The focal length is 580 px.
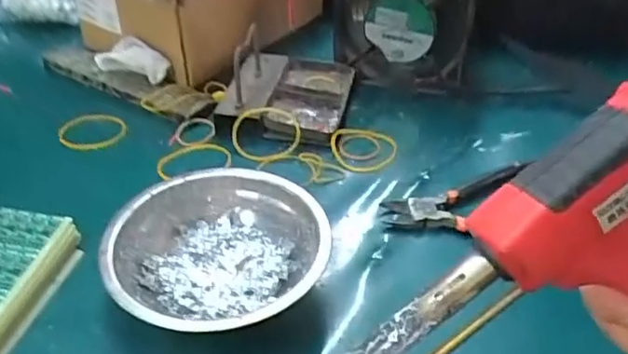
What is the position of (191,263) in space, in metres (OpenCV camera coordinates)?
(-0.075, 0.053, 0.355)

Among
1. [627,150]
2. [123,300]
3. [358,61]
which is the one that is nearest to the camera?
[627,150]

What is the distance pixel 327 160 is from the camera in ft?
1.481

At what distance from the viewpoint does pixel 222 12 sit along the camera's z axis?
1.683ft

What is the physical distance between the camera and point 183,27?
49.8cm

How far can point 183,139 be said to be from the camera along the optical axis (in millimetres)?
485

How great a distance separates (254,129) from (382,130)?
0.107m

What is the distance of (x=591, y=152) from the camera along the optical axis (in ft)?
0.621

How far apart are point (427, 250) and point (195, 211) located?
156 mm

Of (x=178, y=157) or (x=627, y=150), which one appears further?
(x=178, y=157)

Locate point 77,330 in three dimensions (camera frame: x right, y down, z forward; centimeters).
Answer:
(-13.3, 8.7, 32.8)

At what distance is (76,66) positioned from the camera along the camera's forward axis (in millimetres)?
541

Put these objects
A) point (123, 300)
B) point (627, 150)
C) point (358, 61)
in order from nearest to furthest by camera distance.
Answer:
point (627, 150)
point (123, 300)
point (358, 61)

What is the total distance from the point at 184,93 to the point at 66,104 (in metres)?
0.120

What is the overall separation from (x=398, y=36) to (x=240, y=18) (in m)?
0.144

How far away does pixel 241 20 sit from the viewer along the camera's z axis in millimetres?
536

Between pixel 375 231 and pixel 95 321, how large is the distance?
0.601 ft

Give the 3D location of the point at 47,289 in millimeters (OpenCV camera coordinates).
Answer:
(-157, 66, 342)

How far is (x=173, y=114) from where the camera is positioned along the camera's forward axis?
1.611 ft

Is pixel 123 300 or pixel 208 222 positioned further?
pixel 208 222

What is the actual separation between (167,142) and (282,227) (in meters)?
0.146

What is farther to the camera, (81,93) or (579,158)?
(81,93)

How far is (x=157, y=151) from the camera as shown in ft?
1.531
